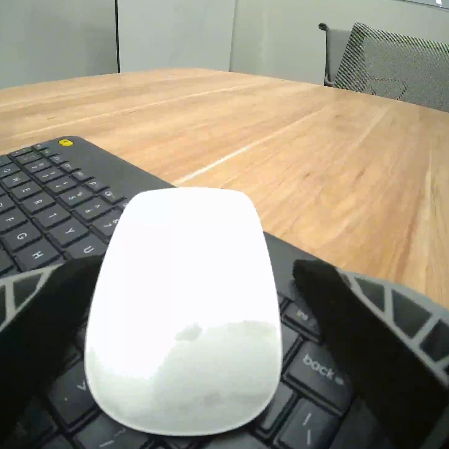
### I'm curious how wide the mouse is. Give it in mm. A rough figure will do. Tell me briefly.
Around 56 mm across.

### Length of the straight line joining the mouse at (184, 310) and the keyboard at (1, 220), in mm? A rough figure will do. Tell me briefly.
approx 117 mm

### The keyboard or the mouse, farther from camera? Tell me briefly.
That would be the keyboard.

